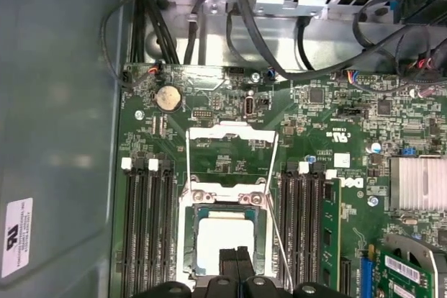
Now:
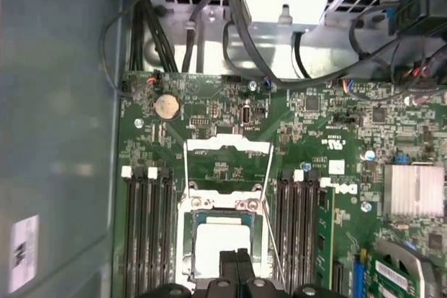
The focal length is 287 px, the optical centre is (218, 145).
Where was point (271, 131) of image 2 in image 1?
[275, 123]
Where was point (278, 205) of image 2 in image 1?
[282, 199]
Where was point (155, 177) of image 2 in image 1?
[155, 169]
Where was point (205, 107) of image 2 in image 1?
[207, 99]
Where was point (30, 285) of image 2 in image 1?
[23, 272]
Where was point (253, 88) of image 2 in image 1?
[255, 80]
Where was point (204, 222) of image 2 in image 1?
[206, 216]
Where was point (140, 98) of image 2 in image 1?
[140, 89]
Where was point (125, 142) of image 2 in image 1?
[125, 135]
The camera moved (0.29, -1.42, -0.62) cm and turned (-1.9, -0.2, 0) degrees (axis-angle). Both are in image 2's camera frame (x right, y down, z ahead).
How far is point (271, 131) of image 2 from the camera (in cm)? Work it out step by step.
Match in image 1: (275, 123)
Lens distortion: small
Without the rotation = (275, 123) rotated by (1.9, 0.2, 0) degrees = (276, 113)
Shift in y = 113 − 131 = -18 px
Pixels from centre = 113 − 145 = -32 px
Depth = (focal length × move down − pixels from centre × move ahead) ÷ shift = (287 × (-1.42) − (-32) × (-0.62)) ÷ (-18) = (-407.54 − 19.84) ÷ (-18) = -427.38 ÷ (-18) = 23.7 cm
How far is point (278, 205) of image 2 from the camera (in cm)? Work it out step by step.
Match in image 1: (282, 199)
Lens distortion: small
Without the rotation = (282, 199) rotated by (1.9, 0.2, 0) degrees = (283, 189)
Shift in y = 189 − 205 = -16 px
Pixels from centre = 189 − 145 = 44 px
Depth = (focal length × move down − pixels from centre × move ahead) ÷ shift = (287 × (-1.42) − 44 × (-0.62)) ÷ (-16) = (-407.54 − (-27.28)) ÷ (-16) = -380.26 ÷ (-16) = 23.8 cm
